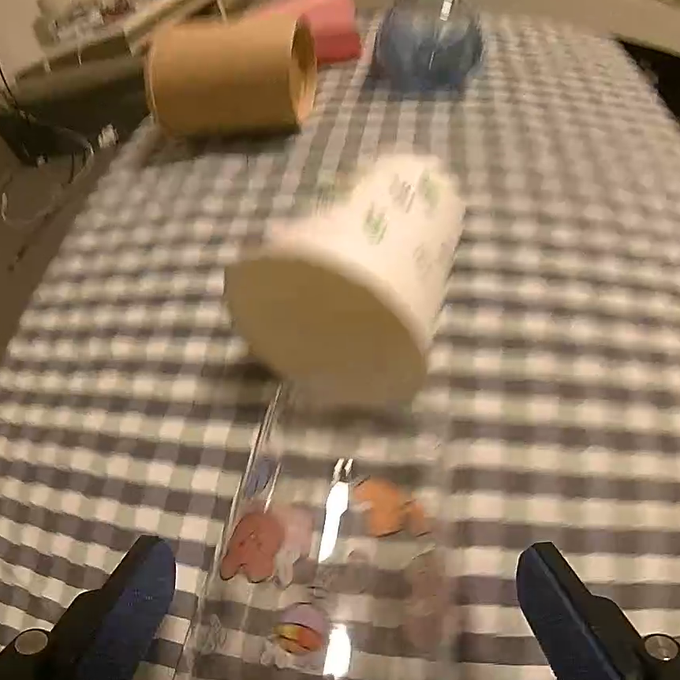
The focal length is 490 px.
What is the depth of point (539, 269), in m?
0.194
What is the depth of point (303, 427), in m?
0.177
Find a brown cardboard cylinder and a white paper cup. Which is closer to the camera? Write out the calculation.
Brown cardboard cylinder: pixel (244, 76), depth: about 21.9 cm
White paper cup: pixel (337, 303), depth: about 13.6 cm
Depths: 13.6 < 21.9
Closer to the camera: white paper cup
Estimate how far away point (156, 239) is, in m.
0.237
